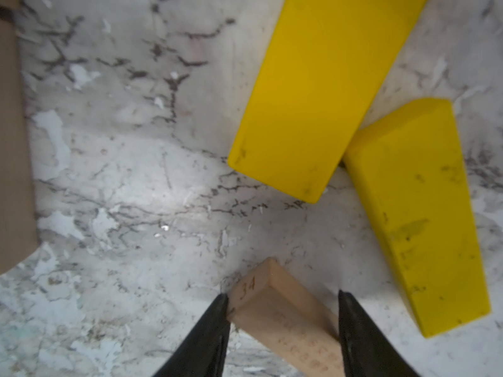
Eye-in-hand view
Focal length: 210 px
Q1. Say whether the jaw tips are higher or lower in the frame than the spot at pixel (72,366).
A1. In the frame, the jaw tips appear higher than the spot at pixel (72,366).

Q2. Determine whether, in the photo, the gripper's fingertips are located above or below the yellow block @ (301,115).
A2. In the photo, the gripper's fingertips are below the yellow block @ (301,115).

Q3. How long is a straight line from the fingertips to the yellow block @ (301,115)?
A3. Close to 3.1 inches.

